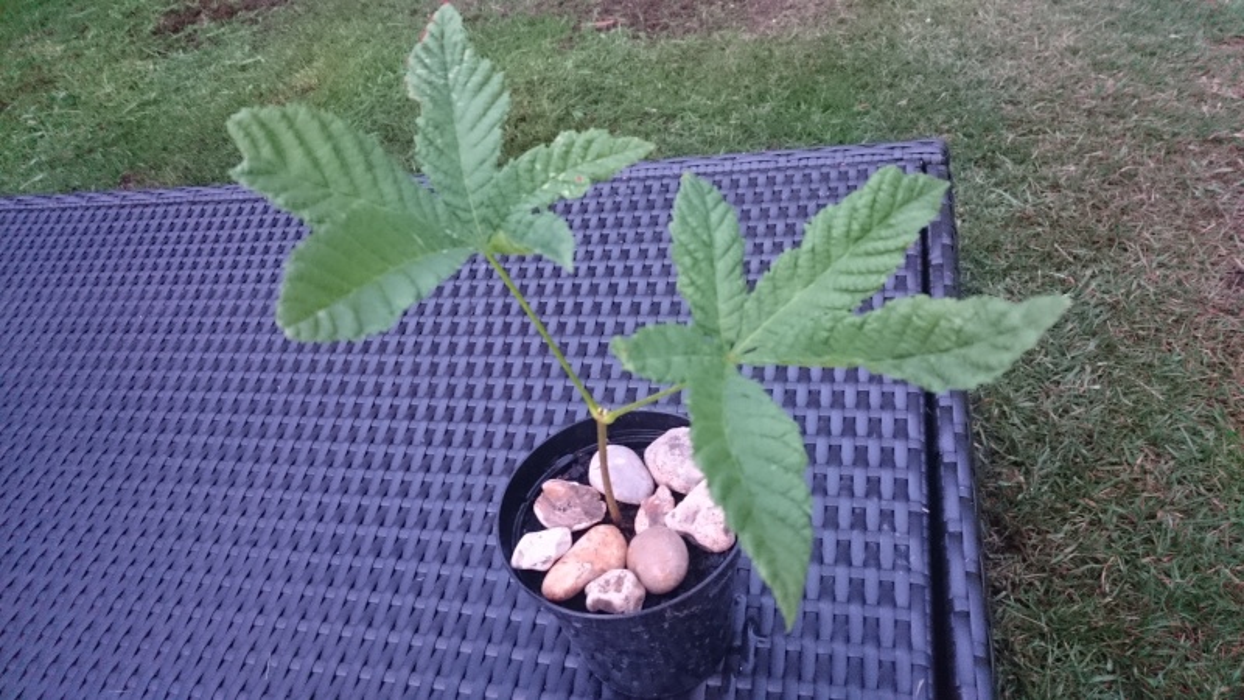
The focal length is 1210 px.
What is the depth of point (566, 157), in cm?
47.9
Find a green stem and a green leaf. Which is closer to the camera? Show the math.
Green stem: at (545, 335), depth ≈ 45.4 cm
Green leaf: at (927, 339), depth ≈ 40.8 cm
Compare the depths: 40.8 < 45.4
Closer: green leaf
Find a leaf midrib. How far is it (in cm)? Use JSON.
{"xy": [810, 283], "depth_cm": 46.3}
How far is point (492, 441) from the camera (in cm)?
69.1
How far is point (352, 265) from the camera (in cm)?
39.9
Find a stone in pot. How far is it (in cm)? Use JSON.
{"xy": [585, 562], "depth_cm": 51.6}
